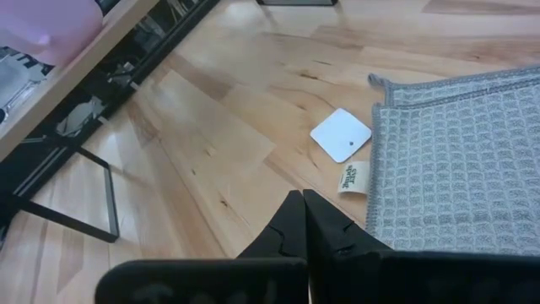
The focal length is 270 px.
Perspective aside, which is smaller, the small white tag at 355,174 or the white card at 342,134?
[1] the small white tag
[2] the white card
[1] the small white tag

In camera-relative terms, what left/right, up/down and forward/back movement carries the white card at 342,134 to the position of the small white tag at 355,174?
[1] 0.1cm to the right, then 3.0cm down, then 3.3cm back
[2] 0.1cm to the right, then 3.0cm up, then 3.3cm back
[1] 0.1cm to the right, then 3.0cm down, then 3.3cm back

